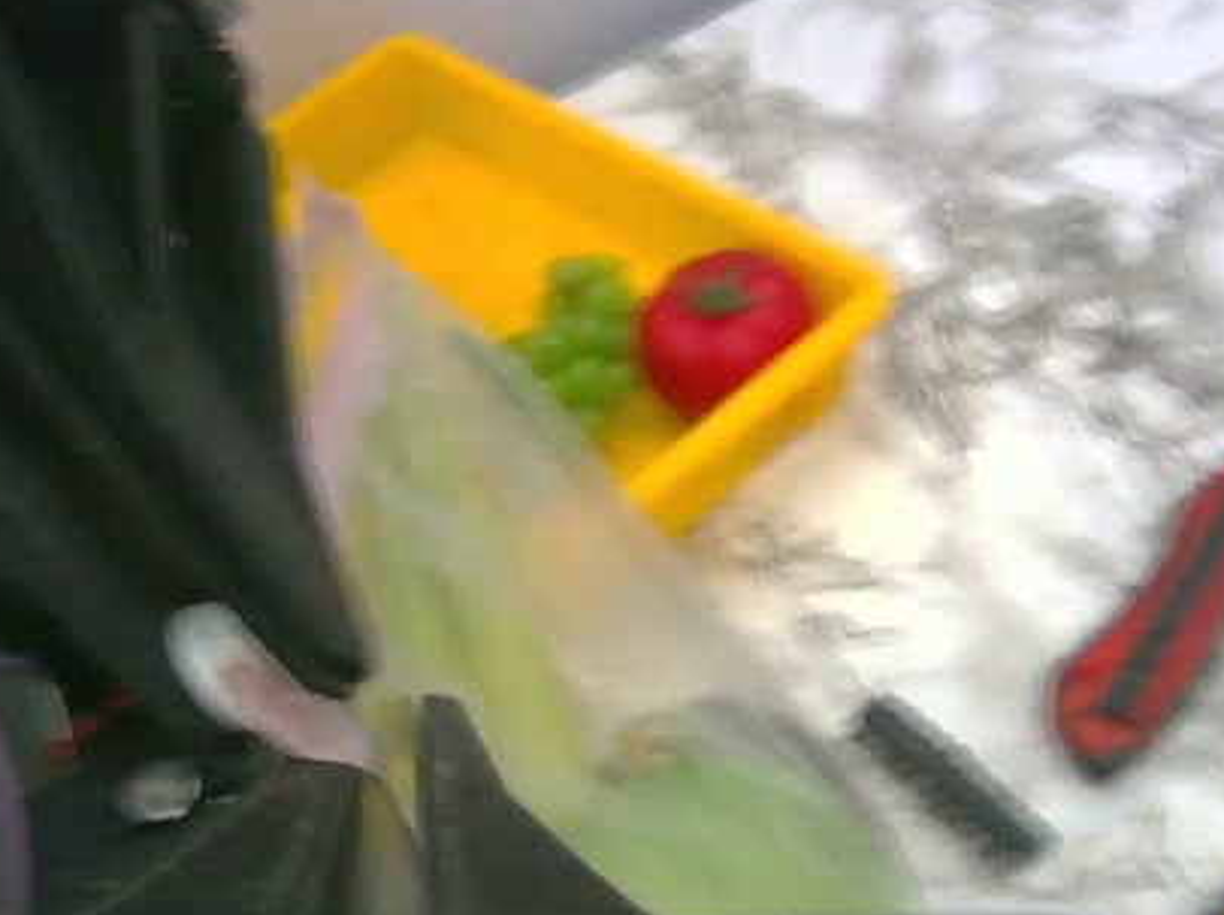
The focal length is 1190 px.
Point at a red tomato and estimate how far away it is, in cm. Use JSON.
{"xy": [726, 312], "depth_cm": 49.6}
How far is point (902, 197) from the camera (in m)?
0.597
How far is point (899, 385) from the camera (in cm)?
53.3
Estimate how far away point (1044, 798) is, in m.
0.414
